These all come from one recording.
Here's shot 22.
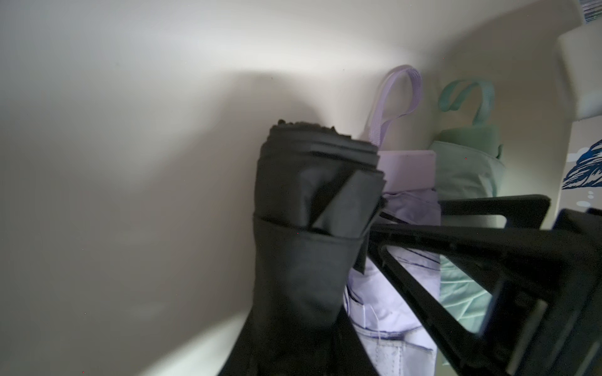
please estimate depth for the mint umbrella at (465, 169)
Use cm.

14.8 centimetres

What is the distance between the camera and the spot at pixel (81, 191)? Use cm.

6.4 centimetres

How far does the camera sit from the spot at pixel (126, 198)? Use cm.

7.1 centimetres

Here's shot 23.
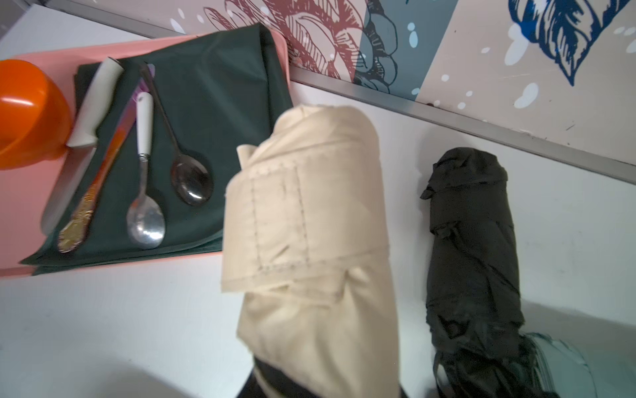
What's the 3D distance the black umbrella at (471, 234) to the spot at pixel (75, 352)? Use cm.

36.4 centimetres

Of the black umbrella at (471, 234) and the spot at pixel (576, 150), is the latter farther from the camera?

yep

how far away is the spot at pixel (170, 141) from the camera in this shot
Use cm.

25.5 centimetres

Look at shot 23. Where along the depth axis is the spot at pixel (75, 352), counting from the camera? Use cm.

20.5 centimetres

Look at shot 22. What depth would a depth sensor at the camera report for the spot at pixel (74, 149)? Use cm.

6.2 centimetres

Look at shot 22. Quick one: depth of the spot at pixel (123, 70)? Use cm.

6.4 centimetres

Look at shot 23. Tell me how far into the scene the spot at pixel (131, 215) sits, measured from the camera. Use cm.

22.9 centimetres

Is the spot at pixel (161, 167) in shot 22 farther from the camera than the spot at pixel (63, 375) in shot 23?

nope

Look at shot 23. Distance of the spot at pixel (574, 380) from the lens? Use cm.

16.3 centimetres

